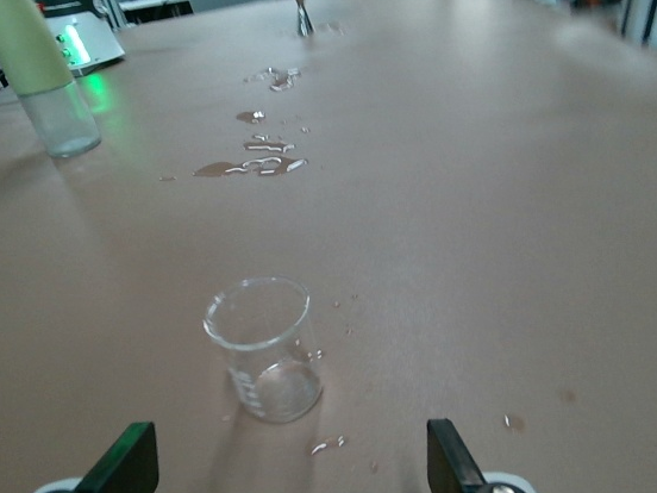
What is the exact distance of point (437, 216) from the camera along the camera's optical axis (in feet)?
1.213

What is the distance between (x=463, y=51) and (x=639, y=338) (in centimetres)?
62.5

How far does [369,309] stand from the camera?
294 millimetres

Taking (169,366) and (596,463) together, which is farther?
(169,366)

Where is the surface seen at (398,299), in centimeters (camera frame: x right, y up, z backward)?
(4.5, -3.4, -29.6)

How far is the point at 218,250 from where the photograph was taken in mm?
376

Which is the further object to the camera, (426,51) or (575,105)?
(426,51)

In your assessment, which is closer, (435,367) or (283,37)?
(435,367)

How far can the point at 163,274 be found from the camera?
1.173 ft

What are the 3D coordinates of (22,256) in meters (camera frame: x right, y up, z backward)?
(-0.279, -0.009, -0.412)

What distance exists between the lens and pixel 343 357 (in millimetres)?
263

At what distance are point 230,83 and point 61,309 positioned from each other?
1.854 ft

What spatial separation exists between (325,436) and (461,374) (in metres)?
0.078

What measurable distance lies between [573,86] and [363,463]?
530 mm

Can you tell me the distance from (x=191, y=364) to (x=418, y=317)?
5.55 inches

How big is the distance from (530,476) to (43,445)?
244 millimetres

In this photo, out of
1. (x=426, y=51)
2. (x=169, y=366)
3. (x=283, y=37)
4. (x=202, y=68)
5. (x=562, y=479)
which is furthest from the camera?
(x=283, y=37)

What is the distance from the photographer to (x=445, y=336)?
265 mm

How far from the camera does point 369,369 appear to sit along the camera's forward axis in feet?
0.831

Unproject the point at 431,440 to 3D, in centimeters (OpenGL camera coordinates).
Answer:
(3.1, -5.9, -13.9)

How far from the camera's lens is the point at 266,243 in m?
0.374

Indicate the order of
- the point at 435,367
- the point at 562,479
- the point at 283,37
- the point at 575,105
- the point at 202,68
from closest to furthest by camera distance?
the point at 562,479
the point at 435,367
the point at 575,105
the point at 202,68
the point at 283,37

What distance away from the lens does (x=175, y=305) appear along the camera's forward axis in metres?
0.324
